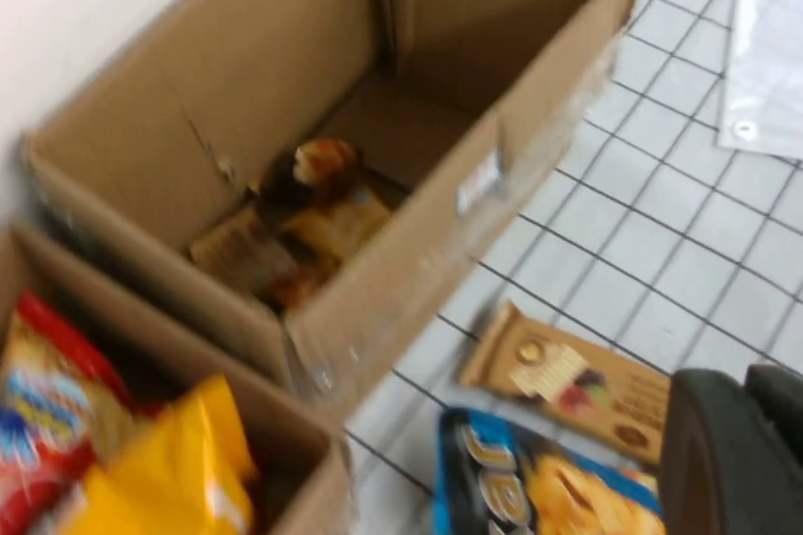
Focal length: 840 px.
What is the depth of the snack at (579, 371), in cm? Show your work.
True size ≈ 5.3 cm
Edges: (558, 419), (591, 345)
Size in the image = √((591 - 558)² + (419 - 345)²) = 81 px
Depth = focal length · true size / size in the image = 840 · 5.3 / 81 = 55.0 cm
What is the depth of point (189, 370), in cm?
43.4
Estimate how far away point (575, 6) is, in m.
0.526
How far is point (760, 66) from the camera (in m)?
0.683
